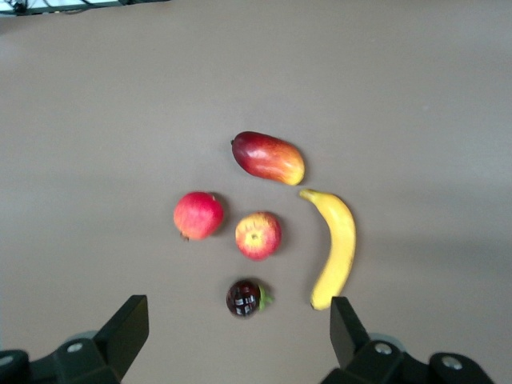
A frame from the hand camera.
### Would the gripper still be short of the banana after advancing 70 cm in the direction it points? (yes/no)
No

### The fruit group at (269, 158): how far in front of the fingers, along the direction the hand points?
That'd be 31 cm.

### Sideways, where's the banana compared to the fingertips?
Looks like 13 cm to the right.

### Gripper-frame vertical error to the fruit group at (269, 158)?
Go 9 cm up.

